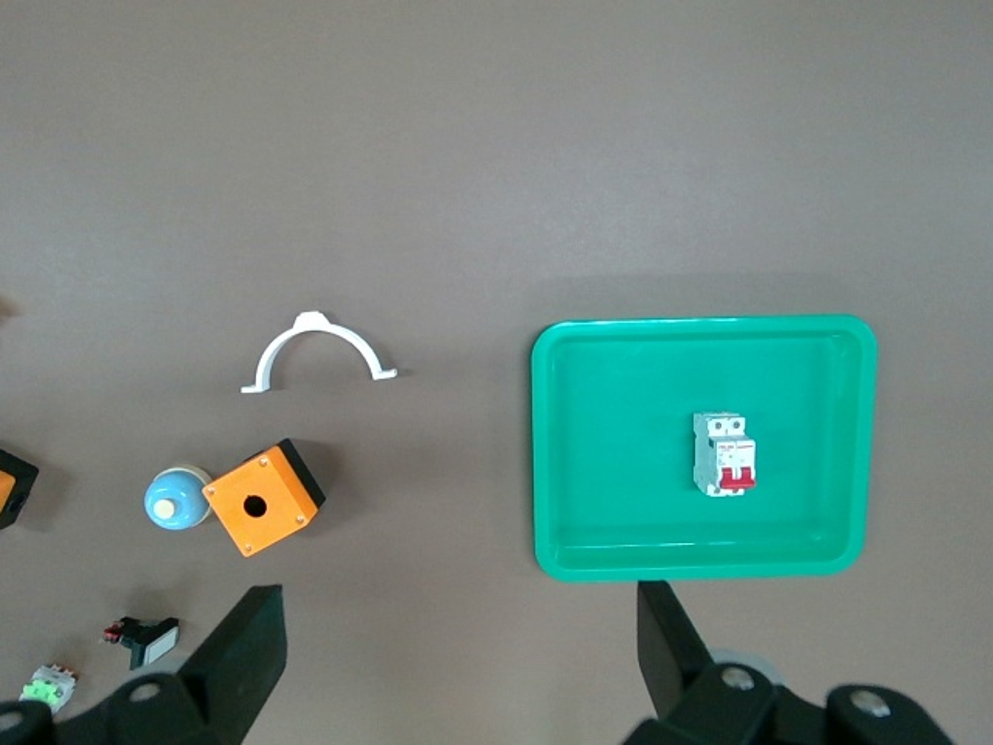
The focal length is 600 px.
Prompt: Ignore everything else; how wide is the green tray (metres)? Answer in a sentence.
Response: I'd say 0.328 meters.

